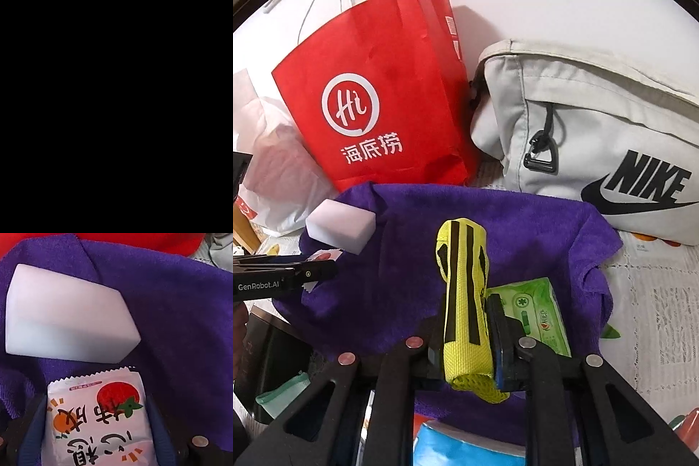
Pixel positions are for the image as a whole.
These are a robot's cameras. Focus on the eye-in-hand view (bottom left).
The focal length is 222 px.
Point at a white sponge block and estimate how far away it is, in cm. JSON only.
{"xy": [61, 315], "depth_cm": 12.6}
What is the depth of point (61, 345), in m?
0.13
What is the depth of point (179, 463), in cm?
6.9
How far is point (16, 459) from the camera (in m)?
0.07
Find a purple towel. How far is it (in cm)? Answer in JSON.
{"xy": [190, 337], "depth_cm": 18.8}
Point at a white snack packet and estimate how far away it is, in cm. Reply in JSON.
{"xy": [99, 427], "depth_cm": 10.5}
